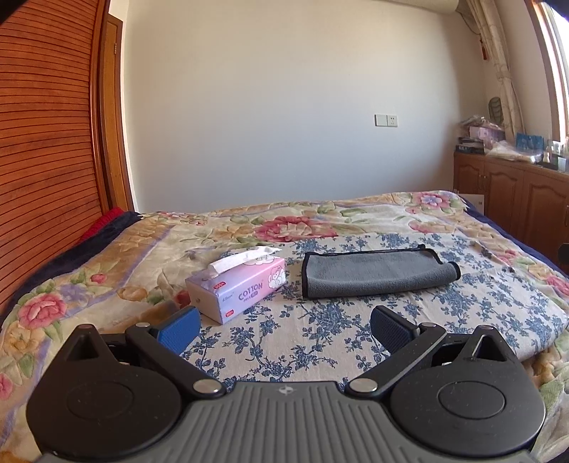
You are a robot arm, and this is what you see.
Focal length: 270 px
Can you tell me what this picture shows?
A robot gripper's black jaws are in front of a bed with floral covers, where a pink tissue box and a folded dark grey cloth are lying.
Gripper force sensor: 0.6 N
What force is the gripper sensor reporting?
The gripper force sensor reads 0.6 N.
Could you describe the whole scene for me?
This is a bedroom seen from behind a black gripper, with a bed covered in flowery fabric and a few items on top. A plain pale wall with a switch plate stands behind the bed. There is slatted wood on the left, and a wooden cabinet with things piled on it on the right.
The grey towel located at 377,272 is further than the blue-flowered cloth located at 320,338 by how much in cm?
14.4
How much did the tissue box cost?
Can't tell from a photo.
